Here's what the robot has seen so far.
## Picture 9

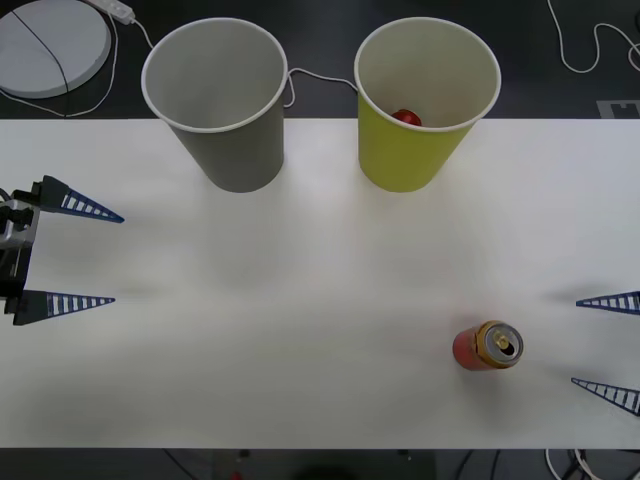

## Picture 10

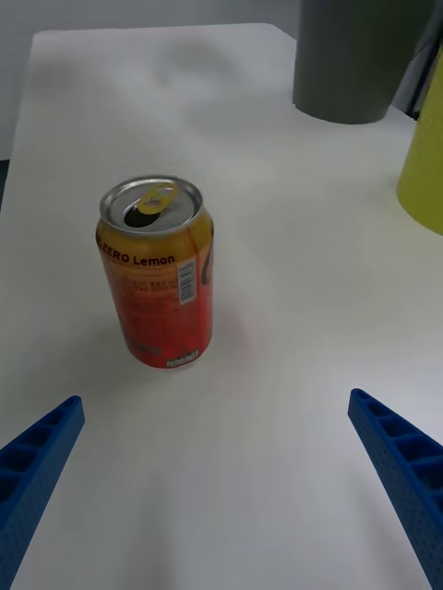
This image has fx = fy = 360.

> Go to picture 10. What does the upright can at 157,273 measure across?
6 centimetres, roughly.
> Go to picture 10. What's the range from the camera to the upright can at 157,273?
Maybe 19 centimetres.
